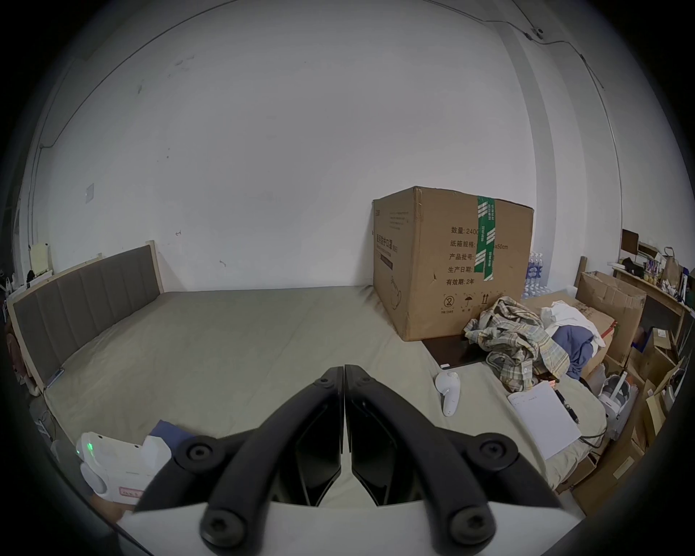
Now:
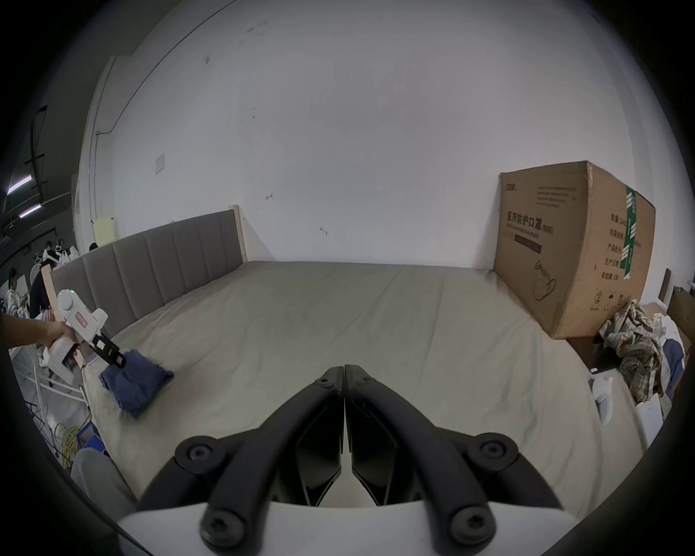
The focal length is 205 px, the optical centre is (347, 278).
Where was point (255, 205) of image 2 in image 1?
[168, 240]
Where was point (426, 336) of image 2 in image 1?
[282, 345]
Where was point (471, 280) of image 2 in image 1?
[346, 296]
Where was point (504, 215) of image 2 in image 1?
[375, 237]
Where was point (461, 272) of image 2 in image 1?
[338, 290]
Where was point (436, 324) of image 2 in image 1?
[293, 336]
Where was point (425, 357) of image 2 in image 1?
[274, 361]
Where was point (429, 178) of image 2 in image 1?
[307, 211]
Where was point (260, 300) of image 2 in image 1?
[169, 327]
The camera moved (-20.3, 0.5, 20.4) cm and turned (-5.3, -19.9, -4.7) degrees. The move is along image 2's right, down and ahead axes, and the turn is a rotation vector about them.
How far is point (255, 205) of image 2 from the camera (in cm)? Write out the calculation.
In image 1: (168, 240)
Lens distortion: too large to triangulate
Estimated depth ~ 115.6 cm
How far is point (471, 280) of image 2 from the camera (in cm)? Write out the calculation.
In image 1: (346, 296)
Lens distortion: too large to triangulate
Estimated depth ~ 79.5 cm
